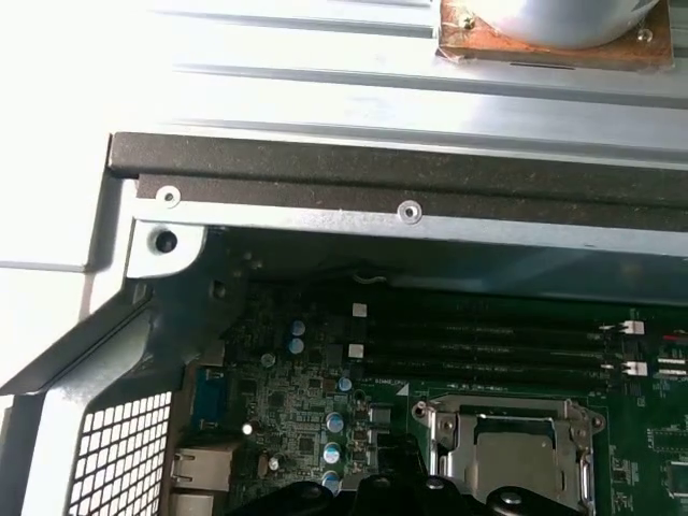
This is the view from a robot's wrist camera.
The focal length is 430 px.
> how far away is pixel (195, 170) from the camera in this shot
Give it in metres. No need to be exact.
0.09 m.
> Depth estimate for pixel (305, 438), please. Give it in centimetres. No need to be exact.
22 cm.
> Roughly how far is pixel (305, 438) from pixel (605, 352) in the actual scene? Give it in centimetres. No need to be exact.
17 cm.
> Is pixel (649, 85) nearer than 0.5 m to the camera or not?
Yes.
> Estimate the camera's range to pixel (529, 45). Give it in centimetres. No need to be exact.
28 cm.
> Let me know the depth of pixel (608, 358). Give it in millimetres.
229 mm.
